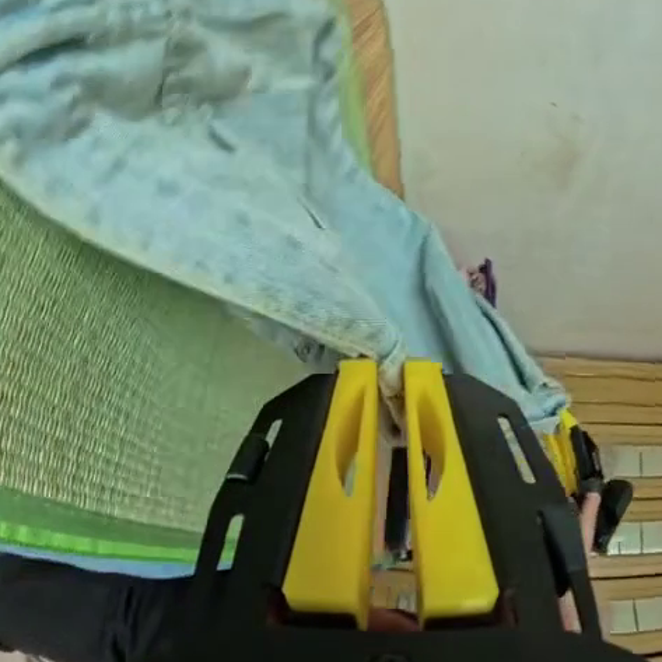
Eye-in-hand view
- nearest to cam (the spot at pixel (x=622, y=142)|the spot at pixel (x=574, y=273)): the spot at pixel (x=622, y=142)
- d(the spot at pixel (x=622, y=142), the spot at pixel (x=594, y=177)): 155 mm
- line length the spot at pixel (x=556, y=157) to the spot at pixel (x=568, y=296): 759 mm
- camera depth of the spot at pixel (x=556, y=157): 1005 mm
- relative depth the spot at pixel (x=568, y=296) wrt the spot at pixel (x=515, y=182): 407 mm
- est. distance the spot at pixel (x=515, y=182) to the spot at pixel (x=574, y=273): 550 mm
- the spot at pixel (x=594, y=177) camera range: 1015 mm
- the spot at pixel (x=503, y=164) distance from viewpoint: 1092 mm
